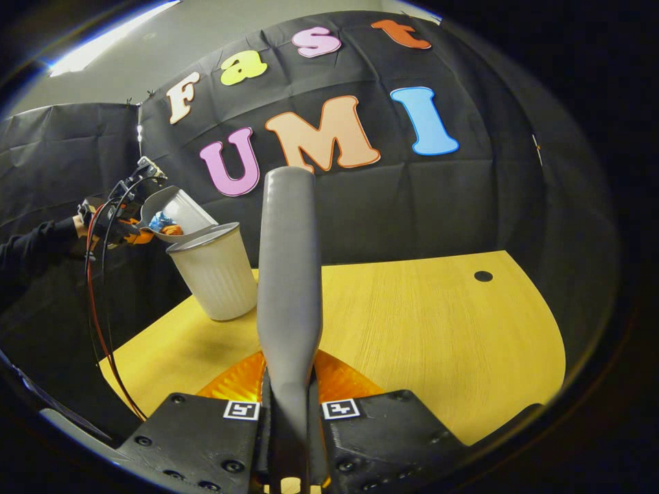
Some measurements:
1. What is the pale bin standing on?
The yellow wood-grain tabletop
2. At what distance from the camera does the grey broom handle at (289,274) appear? [millimeters] Return JSON.
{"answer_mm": 96}
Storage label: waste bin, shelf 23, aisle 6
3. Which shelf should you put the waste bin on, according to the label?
The waste bin should go on shelf 23.
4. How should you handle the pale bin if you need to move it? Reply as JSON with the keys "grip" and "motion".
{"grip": "hold the rim or sides gently without squeezing hard", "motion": "keep it upright and move slowly"}
5. Depth estimate for the spot at (202,278), please. [millimeters] Return JSON.
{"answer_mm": 403}
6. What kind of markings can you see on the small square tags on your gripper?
They have black-and-white blocky patterns, like printed fiducial markers.
7. Which one is less deep in the scene, the spot at (330,368) or the spot at (200,275)? Return JSON.
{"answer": "spot at (330,368)"}
